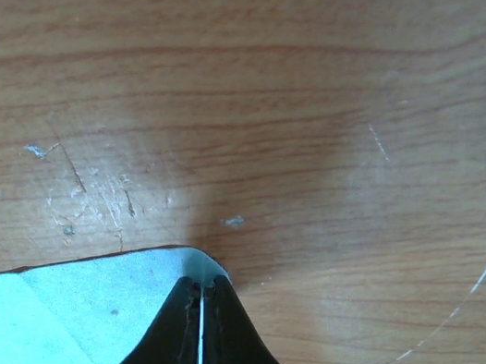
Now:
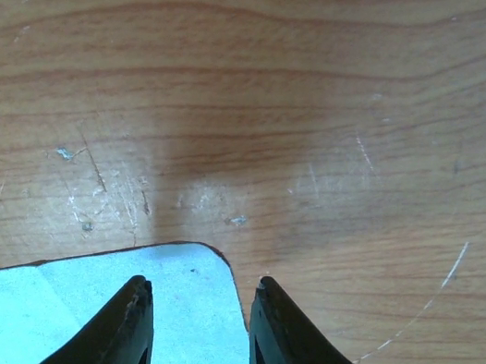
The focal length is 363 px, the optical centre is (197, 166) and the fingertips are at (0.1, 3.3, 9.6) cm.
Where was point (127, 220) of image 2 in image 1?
[111, 223]
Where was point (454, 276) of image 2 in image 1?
[485, 281]
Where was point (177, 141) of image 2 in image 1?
[160, 134]
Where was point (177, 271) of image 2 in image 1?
[169, 278]
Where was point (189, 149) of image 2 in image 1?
[175, 142]
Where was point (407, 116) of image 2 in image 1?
[429, 97]
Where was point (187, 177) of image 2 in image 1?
[174, 175]
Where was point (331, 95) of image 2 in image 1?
[337, 74]
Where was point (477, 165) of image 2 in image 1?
out of view
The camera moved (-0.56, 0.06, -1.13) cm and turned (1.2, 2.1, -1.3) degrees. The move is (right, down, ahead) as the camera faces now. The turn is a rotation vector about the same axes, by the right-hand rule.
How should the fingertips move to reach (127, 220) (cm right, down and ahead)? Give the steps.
Same point in image 1: (111, 223)
Lens distortion: small
Corrected for the turn = (111, 223) rotated by (-1.2, -2.1, 1.3) degrees = (95, 229)
Disparity in x = 95 − 127 = -32 px
Pixels from centre = 95 − 197 = -102 px
Depth = (focal length × move right − pixels from centre × move ahead) / disparity = (363 × (-0.56) − (-102) × (-1.13)) / (-32) = (-203.28 − 115.26) / (-32) = -318.54 / (-32) = 10.0 cm
Right of the camera = (x − centre x) × depth / focal length = (127 − 197) × 10.0 / 363 = -1.9 cm
Down from the camera = (y − centre y) × depth / focal length = (220 − 166) × 10.0 / 363 = 1.5 cm
From the fingertips = (right, down, depth) − fingertips = (-1.9, 1.5, 10.0) − (0.1, 3.3, 9.6) = (-2.0, -1.8, 0.4) cm
Is that point where the fingertips would close? maybe
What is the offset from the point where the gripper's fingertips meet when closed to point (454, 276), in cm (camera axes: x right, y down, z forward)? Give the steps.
Same point in image 1: (485, 281)
Lens distortion: small
Corrected for the turn = (485, 281) rotated by (-1.2, -2.1, 1.3) degrees = (463, 292)
Disparity in y = 292 − 276 = 16 px
Pixels from centre = 292 − 166 = 126 px
Depth = (focal length × move down − pixels from centre × move ahead) / disparity = (363 × 0.06 − 126 × (-1.13)) / 16 = (21.78 − (-142.38)) / 16 = 164.16 / 16 = 10.3 cm
Right of the camera = (x − centre x) × depth / focal length = (454 − 197) × 10.3 / 363 = 7.3 cm
Down from the camera = (y − centre y) × depth / focal length = (276 − 166) × 10.3 / 363 = 3.1 cm
From the fingertips = (right, down, depth) − fingertips = (7.3, 3.1, 10.3) − (0.1, 3.3, 9.6) = (7.2, -0.2, 0.7) cm
Is that point where the fingertips would close? no
